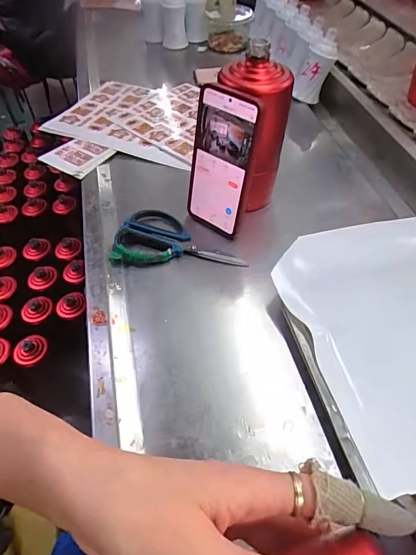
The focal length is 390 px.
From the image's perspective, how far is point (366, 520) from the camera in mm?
200

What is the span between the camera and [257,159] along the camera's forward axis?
1.506 ft

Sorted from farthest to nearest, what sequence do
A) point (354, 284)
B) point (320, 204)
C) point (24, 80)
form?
point (24, 80) → point (320, 204) → point (354, 284)

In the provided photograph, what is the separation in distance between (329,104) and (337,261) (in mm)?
470

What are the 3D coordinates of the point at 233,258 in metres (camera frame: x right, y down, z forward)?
(0.031, -0.024, 0.483)

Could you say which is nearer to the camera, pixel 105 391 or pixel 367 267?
pixel 105 391

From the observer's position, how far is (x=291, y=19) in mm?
854

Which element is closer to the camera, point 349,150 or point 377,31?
point 349,150

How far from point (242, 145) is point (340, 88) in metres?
0.451

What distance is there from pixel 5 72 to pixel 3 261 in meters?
0.750

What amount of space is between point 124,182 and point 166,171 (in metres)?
0.076

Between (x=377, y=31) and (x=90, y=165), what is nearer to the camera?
(x=90, y=165)

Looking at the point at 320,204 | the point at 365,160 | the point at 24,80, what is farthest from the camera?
the point at 24,80

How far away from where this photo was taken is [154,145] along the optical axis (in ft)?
2.126

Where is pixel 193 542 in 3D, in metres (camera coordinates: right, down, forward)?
(-0.006, 0.116, 0.171)

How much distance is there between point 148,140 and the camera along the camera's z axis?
0.652 metres

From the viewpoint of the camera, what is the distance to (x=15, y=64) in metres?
1.317

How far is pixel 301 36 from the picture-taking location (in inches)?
32.80

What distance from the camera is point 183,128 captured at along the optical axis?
681mm

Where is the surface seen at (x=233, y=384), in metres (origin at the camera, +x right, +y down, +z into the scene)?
(0.024, 0.104, 0.382)

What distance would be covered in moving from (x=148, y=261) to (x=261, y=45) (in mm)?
271

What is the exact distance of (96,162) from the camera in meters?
0.605

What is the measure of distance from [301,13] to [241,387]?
2.685 feet
